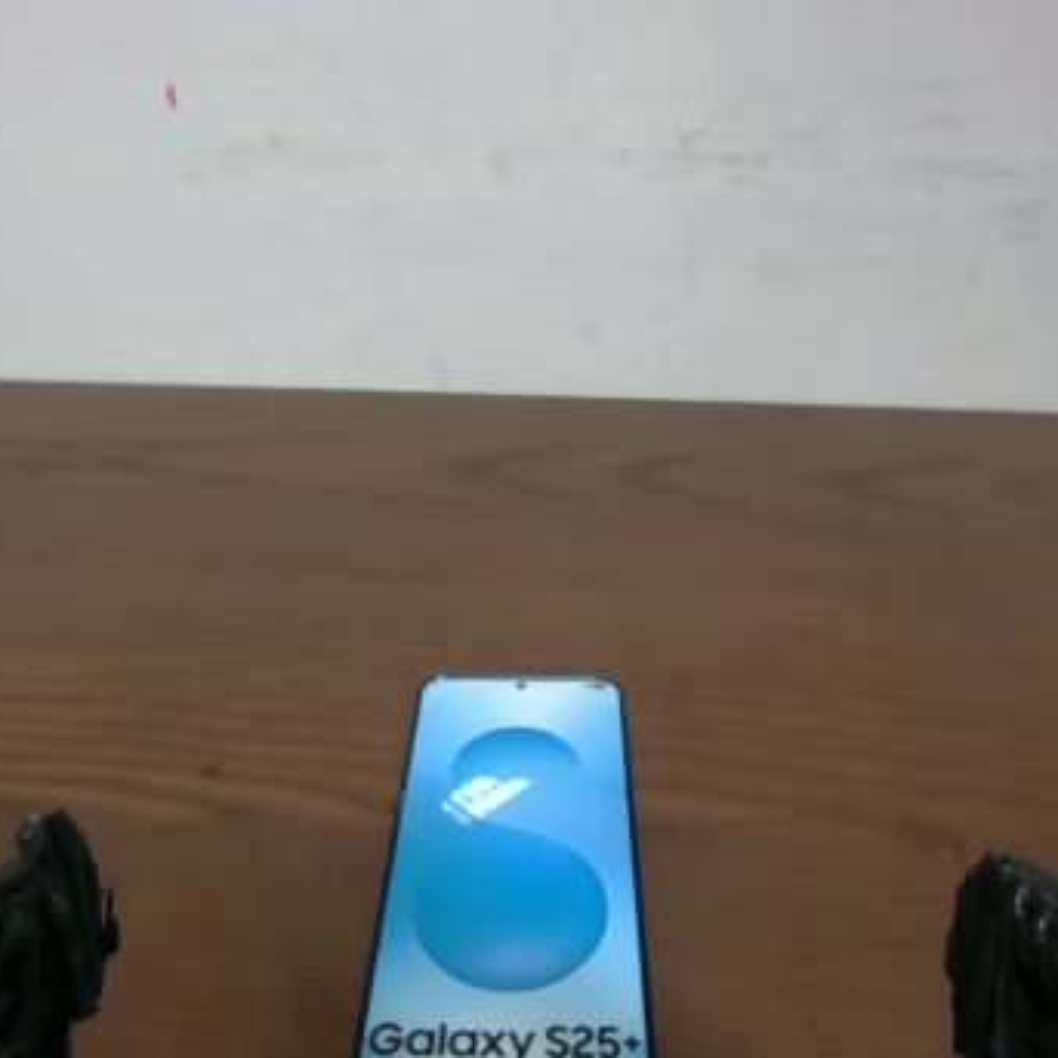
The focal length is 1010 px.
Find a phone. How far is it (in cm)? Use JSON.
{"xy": [504, 1022], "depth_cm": 25.4}
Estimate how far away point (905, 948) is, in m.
0.286
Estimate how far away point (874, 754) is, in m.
0.354
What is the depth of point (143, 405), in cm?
59.1
